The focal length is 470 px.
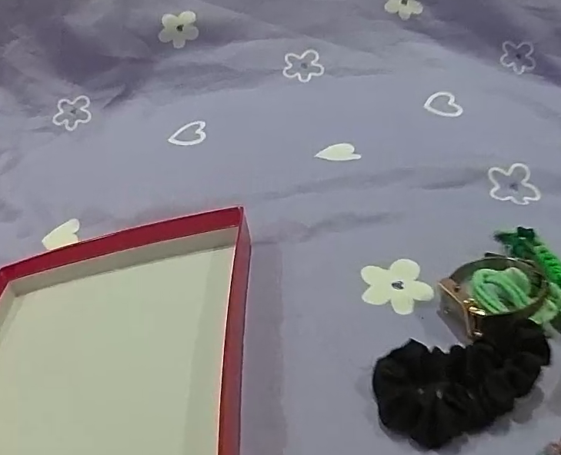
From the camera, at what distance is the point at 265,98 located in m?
0.463

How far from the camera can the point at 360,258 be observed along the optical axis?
295 mm

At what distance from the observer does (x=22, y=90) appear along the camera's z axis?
45.8cm

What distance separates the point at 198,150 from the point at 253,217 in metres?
0.108

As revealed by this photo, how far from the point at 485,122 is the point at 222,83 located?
0.264 meters

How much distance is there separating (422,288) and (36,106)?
43.7cm

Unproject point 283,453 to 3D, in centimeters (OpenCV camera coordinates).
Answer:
(-0.1, 9.9, 19.4)

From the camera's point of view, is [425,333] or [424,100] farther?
[424,100]

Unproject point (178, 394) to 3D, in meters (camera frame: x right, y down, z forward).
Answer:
(-0.055, 0.084, 0.232)

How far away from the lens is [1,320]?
32.0 cm

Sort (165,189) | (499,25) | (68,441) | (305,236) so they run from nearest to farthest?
(68,441) → (305,236) → (165,189) → (499,25)

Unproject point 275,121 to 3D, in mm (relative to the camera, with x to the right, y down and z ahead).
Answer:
(-7, -99, 433)

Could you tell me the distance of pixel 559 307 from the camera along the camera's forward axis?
0.226 metres

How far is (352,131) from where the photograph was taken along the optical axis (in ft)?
1.364

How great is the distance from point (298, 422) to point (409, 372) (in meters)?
0.057

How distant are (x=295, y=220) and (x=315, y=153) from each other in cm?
8.3

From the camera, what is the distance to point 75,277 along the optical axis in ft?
1.106

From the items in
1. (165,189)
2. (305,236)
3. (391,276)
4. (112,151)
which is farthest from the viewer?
(112,151)

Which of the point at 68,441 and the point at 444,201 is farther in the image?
the point at 444,201

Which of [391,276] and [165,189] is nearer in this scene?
[391,276]

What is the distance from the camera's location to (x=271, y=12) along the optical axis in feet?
1.616

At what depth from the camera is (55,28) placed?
0.447m

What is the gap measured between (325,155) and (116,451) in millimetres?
272
